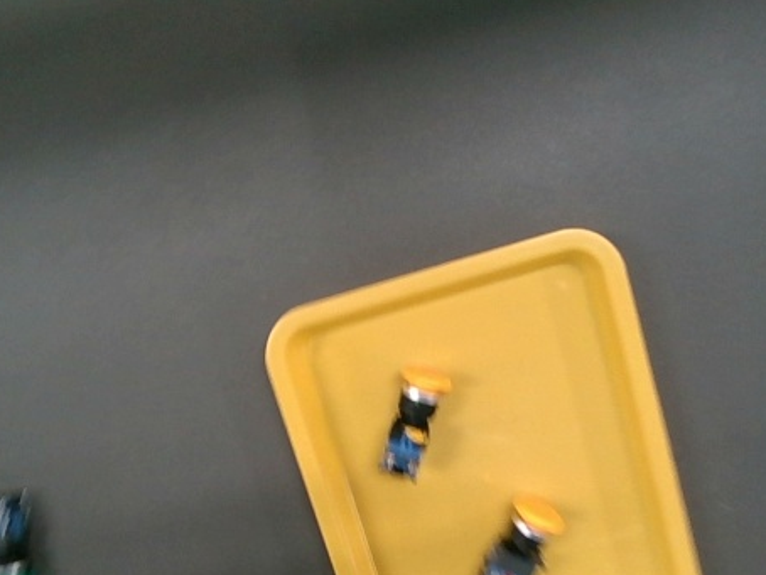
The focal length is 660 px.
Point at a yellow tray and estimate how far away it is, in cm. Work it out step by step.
Location: (549, 415)
Edge pixels: (319, 524), (665, 432)
Span in pixels = sqrt((665 - 319)^2 + (524 - 432)^2) = 358 px
Real span ≈ 27.0 cm
Depth = focal length * real span / span in pixels = 660 * 27.0 / 358 = 49.8 cm
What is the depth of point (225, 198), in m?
0.504
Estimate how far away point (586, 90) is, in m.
0.462
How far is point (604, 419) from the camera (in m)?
0.506
